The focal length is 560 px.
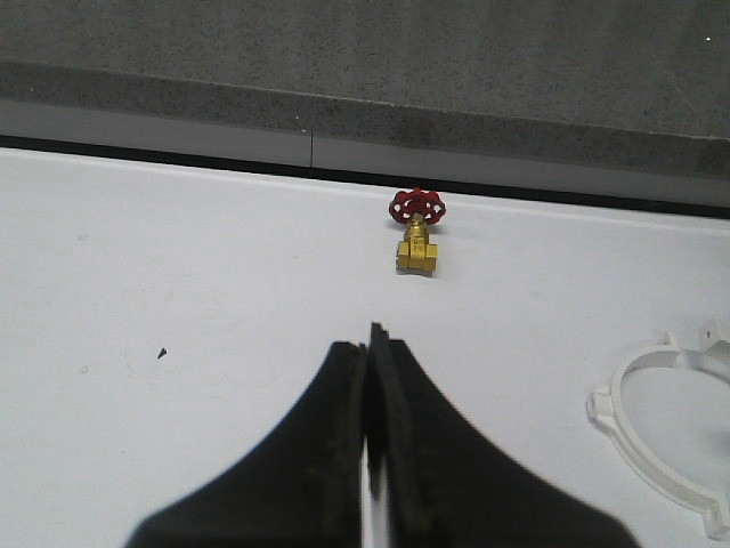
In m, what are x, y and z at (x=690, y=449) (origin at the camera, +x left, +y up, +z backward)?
(-0.223, -0.138, -0.387)

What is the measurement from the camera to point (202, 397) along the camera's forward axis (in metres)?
0.384

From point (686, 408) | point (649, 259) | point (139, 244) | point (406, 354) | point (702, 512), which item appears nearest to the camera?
point (406, 354)

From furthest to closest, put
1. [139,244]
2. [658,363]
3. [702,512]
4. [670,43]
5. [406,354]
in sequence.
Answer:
[670,43], [139,244], [658,363], [702,512], [406,354]

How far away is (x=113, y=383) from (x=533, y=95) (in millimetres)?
435

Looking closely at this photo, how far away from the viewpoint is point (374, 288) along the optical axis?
47.3cm

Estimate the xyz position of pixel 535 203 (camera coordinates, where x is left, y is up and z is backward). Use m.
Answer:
(-0.174, 0.046, -0.575)

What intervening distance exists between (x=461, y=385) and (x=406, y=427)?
1.121 ft

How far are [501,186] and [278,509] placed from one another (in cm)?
54.5

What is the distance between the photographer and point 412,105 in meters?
0.511

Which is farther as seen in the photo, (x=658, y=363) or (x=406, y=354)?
(x=658, y=363)

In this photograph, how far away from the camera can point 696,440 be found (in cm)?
39.3

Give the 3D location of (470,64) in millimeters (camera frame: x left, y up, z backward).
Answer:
(-108, 189, -578)

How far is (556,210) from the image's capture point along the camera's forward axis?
57.0 centimetres

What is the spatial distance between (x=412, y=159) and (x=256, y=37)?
209 mm

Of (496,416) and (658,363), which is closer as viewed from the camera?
(496,416)

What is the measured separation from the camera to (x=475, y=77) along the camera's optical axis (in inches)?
21.98

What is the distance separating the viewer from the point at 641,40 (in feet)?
2.164

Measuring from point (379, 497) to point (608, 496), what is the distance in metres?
0.336

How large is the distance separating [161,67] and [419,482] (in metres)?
0.529

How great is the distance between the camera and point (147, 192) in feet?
1.767

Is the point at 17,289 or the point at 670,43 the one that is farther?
the point at 670,43

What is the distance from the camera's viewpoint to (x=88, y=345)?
40.6 cm
